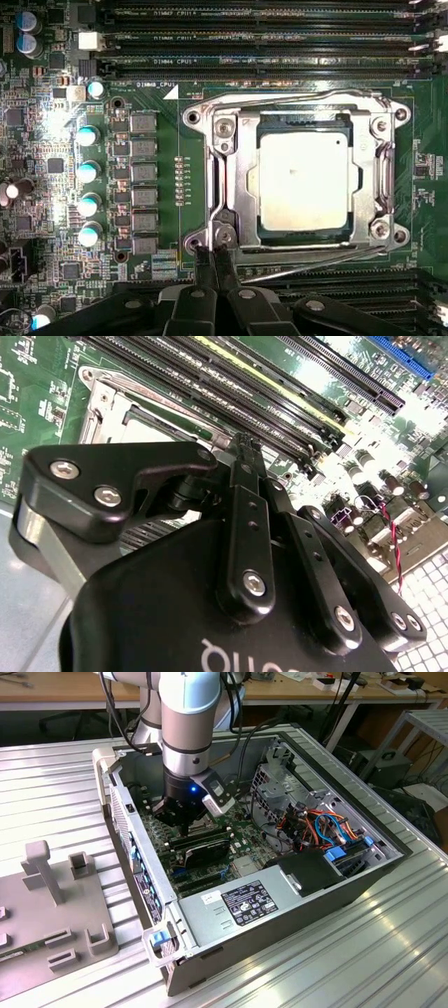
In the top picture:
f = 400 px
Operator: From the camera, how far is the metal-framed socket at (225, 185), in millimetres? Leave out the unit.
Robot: 171
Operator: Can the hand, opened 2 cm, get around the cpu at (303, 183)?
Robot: No
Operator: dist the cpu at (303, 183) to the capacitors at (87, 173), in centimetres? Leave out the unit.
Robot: 9.2
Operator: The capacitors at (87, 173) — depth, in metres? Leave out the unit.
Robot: 0.163
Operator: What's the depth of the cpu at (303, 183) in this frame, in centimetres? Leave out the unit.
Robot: 17.0
